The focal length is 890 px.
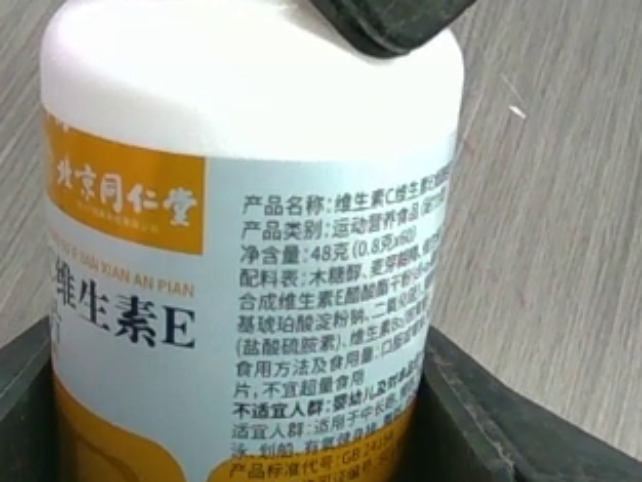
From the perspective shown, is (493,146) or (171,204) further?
(493,146)

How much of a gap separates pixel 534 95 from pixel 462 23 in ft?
0.161

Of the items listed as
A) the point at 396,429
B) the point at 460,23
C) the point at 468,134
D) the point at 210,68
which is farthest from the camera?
the point at 460,23

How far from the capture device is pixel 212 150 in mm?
90

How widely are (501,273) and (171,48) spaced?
1.001 feet

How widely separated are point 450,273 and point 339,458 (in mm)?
271

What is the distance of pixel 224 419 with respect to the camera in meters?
0.100

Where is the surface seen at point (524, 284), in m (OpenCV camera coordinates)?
(0.084, 0.018, 0.380)

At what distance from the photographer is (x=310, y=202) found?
0.093 m

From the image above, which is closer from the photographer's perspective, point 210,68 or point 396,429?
point 210,68

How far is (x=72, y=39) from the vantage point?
3.73 inches

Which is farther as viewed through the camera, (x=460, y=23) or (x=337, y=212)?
(x=460, y=23)

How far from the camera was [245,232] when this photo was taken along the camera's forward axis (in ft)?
0.305

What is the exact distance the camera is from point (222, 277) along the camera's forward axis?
3.73 inches

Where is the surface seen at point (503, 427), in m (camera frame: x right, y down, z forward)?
(0.020, 0.020, 0.099)

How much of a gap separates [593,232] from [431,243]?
1.022 ft

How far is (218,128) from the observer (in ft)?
0.293

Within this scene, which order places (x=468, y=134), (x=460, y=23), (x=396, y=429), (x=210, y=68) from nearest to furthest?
(x=210, y=68) < (x=396, y=429) < (x=468, y=134) < (x=460, y=23)

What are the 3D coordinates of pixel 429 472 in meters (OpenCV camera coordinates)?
(0.014, 0.029, 0.114)

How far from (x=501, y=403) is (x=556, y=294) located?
0.287 m

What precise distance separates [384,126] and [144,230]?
1.10 inches

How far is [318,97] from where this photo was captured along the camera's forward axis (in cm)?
9.0

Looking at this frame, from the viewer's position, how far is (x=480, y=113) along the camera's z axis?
413mm
